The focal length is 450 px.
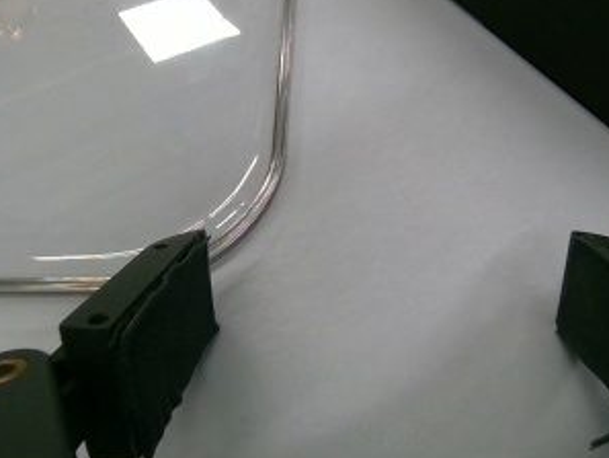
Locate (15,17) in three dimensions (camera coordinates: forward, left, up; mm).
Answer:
(169, 103, 76)

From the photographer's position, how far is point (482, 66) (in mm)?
141

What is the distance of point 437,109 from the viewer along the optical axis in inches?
5.28

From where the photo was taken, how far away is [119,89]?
0.488 ft

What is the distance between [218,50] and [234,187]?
0.186ft

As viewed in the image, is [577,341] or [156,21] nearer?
[577,341]

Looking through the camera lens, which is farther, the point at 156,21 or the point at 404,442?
the point at 156,21

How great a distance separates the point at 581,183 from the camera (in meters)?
0.117

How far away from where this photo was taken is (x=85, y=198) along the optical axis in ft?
0.425

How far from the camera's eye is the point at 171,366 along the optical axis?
3.01 inches

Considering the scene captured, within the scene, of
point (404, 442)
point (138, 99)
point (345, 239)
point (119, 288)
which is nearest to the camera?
point (119, 288)

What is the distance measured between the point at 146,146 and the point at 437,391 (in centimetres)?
10.5

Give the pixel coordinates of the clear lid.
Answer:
[66, 140]

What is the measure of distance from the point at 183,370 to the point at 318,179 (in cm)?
6.5

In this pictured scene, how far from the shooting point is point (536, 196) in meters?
0.117

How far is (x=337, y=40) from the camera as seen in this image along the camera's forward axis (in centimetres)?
15.2

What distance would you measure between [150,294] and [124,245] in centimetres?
5.5

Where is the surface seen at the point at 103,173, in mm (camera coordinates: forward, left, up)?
(133, 57, 16)
